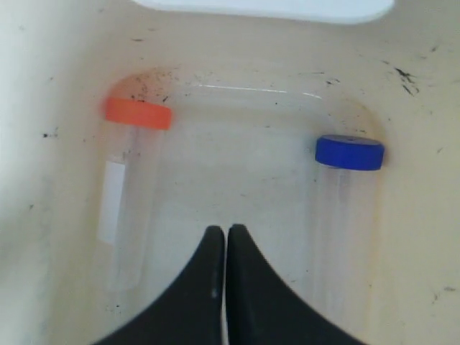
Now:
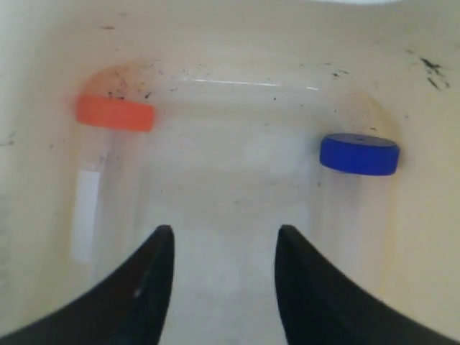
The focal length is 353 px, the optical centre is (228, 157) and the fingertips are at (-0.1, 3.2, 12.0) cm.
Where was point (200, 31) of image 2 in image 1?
[213, 44]
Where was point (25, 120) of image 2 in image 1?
[66, 117]
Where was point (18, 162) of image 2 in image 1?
[60, 152]
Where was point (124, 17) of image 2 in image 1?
[152, 32]
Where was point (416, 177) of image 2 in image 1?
[398, 172]
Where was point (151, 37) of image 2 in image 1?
[171, 48]
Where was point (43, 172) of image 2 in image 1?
[78, 162]
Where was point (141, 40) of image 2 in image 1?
[163, 51]
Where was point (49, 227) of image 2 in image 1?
[81, 210]
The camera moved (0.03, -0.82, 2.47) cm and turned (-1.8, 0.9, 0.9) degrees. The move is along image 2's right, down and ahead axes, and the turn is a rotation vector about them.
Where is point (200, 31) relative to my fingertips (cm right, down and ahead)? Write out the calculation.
Match in image 1: (213, 44)
Lens distortion: small
With the camera's turn undone = (213, 44) rotated by (1.8, -0.9, -0.9) degrees = (205, 32)
Shift in x = 205 - 200 = 5 px, too small to triangulate
Depth by eye ~ 13.0 cm
Right of the camera = (x - centre x) * depth / focal length = (200 - 228) * 13.0 / 353 = -1.0 cm
Down from the camera = (y - centre y) * depth / focal length = (31 - 157) * 13.0 / 353 = -4.6 cm
From the fingertips = (right, down, depth) - fingertips = (-1.0, -4.6, 13.0) - (-0.1, 3.2, 12.0) = (-0.9, -7.8, 1.0) cm
Between the fingers? no
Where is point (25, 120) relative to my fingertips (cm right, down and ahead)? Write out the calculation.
Match in image 1: (66, 117)
Lens distortion: small
With the camera's turn undone = (66, 117) rotated by (1.8, -0.9, -0.9) degrees = (58, 108)
Shift in x = 58 - 25 = 33 px
Pixels from centre = 58 - 228 = -170 px
Depth = (focal length * move right - pixels from centre * move ahead) / shift = (353 * 0.03 - (-170) * 2.47) / 33 = (10.59 - (-419.9)) / 33 = 430.49 / 33 = 13.0 cm
Right of the camera ~ -7.3 cm
Down from the camera ~ -1.3 cm
From the fingertips = (right, down, depth) - fingertips = (-7.3, -1.3, 13.0) - (-0.1, 3.2, 12.0) = (-7.2, -4.5, 1.0) cm
Between the fingers? no
